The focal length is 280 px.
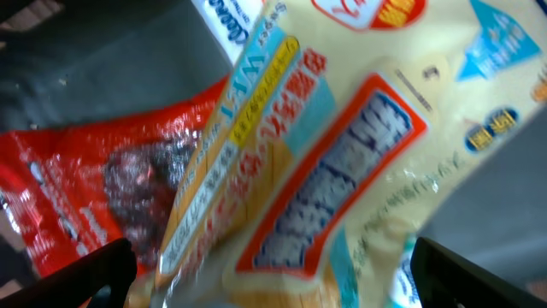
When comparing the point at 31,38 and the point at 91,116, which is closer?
the point at 31,38

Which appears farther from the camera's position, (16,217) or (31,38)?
(16,217)

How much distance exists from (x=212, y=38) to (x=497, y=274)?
216 millimetres

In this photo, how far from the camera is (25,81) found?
0.154 metres

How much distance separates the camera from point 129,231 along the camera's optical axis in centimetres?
14.2

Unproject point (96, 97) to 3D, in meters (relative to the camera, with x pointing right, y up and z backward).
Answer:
(-0.101, 0.033, -0.157)

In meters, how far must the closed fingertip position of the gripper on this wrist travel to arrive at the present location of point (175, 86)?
0.104

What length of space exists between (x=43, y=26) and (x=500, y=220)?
265 millimetres

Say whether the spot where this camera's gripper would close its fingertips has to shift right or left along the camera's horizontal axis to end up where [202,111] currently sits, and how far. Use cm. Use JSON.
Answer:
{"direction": "left", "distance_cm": 3.4}

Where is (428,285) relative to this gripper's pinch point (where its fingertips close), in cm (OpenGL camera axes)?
(4.9, -0.7, 1.0)

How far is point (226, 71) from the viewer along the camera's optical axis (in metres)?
0.145

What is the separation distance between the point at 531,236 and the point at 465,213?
42 millimetres

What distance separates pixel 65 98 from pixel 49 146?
0.101ft

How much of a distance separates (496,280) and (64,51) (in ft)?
0.663

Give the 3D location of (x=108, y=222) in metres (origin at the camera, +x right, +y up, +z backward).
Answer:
(-0.086, -0.035, -0.142)

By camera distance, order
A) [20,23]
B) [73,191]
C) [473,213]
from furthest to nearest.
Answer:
[473,213] > [73,191] > [20,23]

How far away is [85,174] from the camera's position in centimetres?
14.0

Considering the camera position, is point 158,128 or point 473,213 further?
point 473,213

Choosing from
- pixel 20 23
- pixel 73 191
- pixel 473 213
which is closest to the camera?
pixel 20 23

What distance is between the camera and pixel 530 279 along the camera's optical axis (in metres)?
0.160

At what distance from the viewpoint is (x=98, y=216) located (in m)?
0.143

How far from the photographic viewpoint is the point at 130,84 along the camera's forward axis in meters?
0.153

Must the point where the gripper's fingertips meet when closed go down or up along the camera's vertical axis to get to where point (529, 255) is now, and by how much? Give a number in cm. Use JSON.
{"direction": "down", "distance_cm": 2.7}

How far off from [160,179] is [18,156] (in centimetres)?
8.3

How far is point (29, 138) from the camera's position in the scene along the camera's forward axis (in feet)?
0.495

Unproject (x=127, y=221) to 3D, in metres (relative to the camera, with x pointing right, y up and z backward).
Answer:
(-0.075, -0.034, -0.142)

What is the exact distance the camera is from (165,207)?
14.1cm
